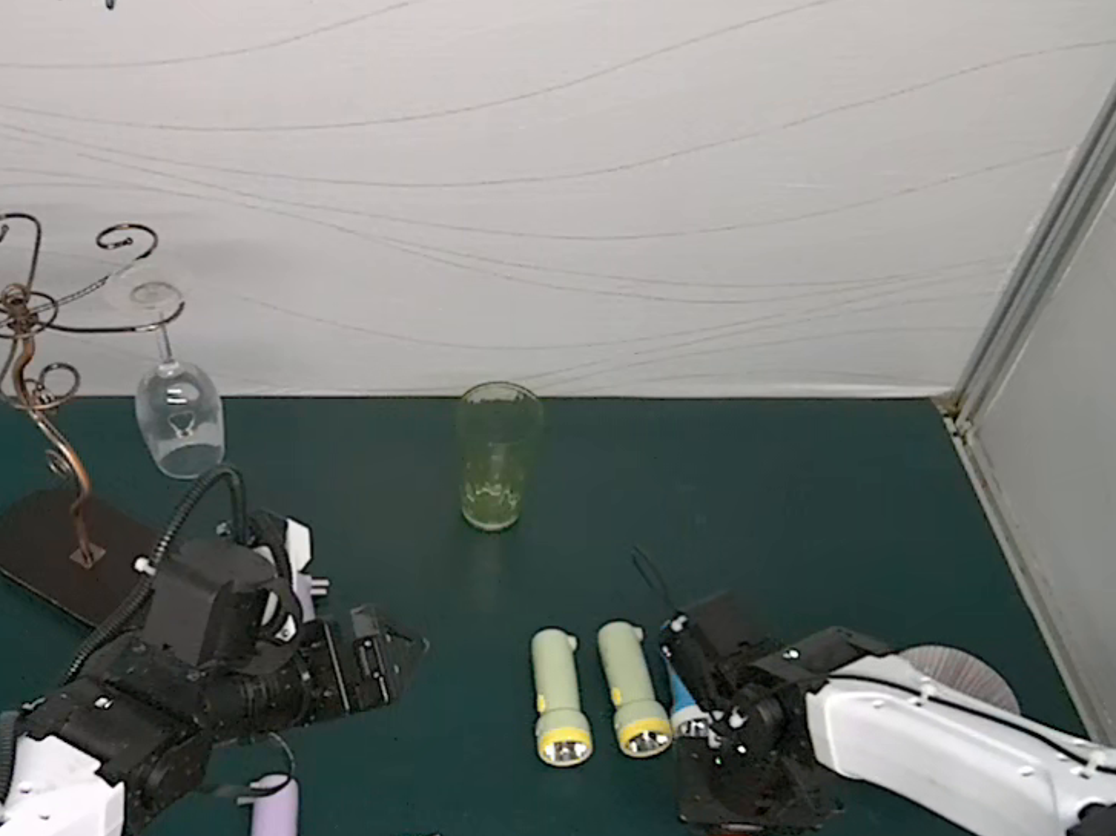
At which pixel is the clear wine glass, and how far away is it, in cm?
(183, 405), 91.5 cm
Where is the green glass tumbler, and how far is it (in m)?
(499, 424), 1.070 m
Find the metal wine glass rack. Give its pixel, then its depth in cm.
(19, 316), 85.9 cm
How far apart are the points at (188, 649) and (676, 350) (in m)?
0.771
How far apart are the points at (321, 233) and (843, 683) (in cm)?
68.9
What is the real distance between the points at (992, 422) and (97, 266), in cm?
97.4
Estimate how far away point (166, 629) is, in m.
0.625
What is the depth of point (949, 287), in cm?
116.2
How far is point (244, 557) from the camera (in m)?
0.665
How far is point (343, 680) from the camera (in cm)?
71.5
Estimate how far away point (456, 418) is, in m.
1.049
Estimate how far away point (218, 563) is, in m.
0.648
